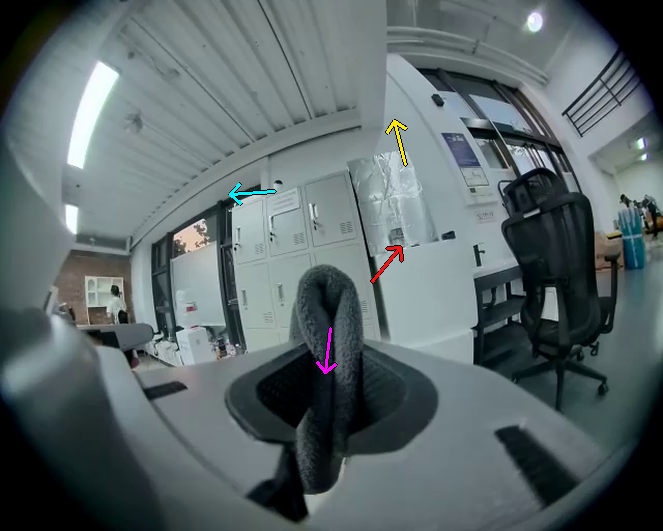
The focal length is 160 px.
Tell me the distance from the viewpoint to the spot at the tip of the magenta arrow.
approx. 78 mm
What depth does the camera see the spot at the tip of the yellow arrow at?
approx. 1311 mm
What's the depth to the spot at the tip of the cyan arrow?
approx. 1938 mm
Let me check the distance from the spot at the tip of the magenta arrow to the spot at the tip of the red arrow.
approx. 823 mm
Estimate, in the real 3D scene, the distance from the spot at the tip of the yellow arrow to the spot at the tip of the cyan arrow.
approx. 2317 mm
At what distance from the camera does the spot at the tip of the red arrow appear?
approx. 799 mm
